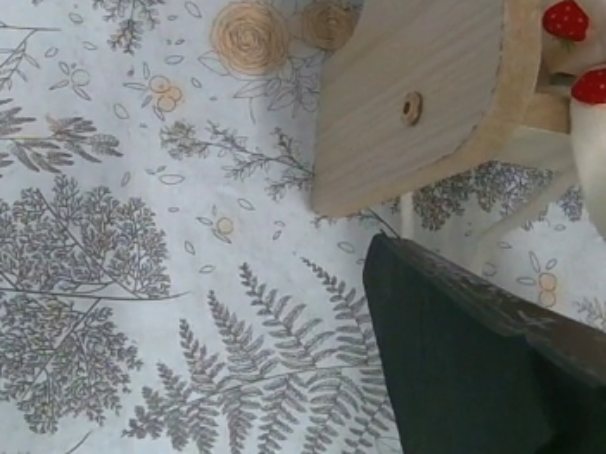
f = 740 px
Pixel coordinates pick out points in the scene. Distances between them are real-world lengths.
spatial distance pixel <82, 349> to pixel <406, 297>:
213 millimeters
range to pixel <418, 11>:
271 millimeters
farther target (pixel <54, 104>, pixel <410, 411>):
Pixel <54, 104>
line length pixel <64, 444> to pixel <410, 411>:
215 millimeters
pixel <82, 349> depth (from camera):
310 millimeters
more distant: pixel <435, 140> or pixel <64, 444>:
Pixel <64, 444>
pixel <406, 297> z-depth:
133 millimeters
